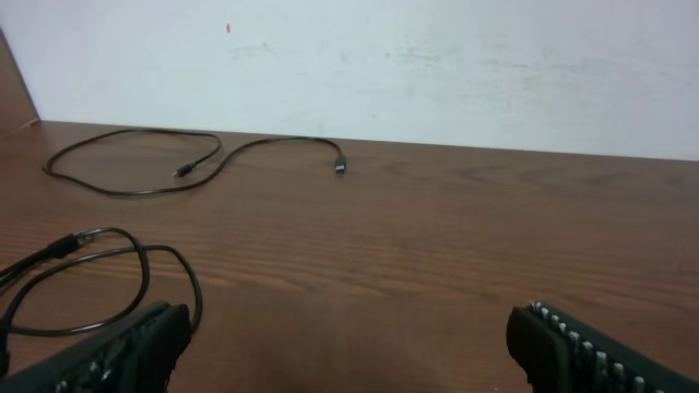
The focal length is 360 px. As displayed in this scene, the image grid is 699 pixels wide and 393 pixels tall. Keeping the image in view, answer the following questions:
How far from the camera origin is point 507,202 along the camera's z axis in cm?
46.7

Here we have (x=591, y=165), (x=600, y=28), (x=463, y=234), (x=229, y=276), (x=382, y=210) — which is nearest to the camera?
(x=229, y=276)

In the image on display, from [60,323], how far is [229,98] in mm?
407

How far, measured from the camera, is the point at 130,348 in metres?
0.069

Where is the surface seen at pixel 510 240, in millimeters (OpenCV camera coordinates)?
(178, 49, 398)

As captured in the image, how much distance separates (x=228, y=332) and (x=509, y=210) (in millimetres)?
356

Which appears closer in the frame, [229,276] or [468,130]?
[229,276]

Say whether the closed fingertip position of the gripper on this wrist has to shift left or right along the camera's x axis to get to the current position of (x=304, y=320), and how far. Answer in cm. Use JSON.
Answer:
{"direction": "left", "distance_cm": 3.9}

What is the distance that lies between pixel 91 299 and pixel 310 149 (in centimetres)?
35.6

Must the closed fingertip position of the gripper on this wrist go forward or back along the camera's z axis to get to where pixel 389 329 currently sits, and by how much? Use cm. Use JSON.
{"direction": "forward", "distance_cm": 19.4}

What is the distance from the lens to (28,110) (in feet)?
1.952

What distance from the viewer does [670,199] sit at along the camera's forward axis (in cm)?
50.1

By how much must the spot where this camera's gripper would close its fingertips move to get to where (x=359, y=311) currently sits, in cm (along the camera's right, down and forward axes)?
(0.7, 6.4, 20.8)

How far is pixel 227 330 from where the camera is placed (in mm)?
280

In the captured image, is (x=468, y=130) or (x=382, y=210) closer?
(x=382, y=210)

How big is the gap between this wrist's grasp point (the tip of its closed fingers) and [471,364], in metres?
0.215

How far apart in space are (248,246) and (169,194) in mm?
149

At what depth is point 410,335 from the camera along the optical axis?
285mm

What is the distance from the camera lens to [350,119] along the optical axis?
0.596 metres

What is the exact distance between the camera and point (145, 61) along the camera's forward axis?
560 millimetres

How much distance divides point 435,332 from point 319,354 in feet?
0.313

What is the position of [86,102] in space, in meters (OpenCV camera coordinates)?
(-0.451, -0.161, 0.596)

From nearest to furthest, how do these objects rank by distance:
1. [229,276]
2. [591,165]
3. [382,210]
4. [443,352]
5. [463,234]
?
[443,352] < [229,276] < [463,234] < [382,210] < [591,165]

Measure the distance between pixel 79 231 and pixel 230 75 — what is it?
317mm

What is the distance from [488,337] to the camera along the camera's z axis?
28.8cm

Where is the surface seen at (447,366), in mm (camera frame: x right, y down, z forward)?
(71, 127, 264)

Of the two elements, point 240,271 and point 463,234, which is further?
point 463,234
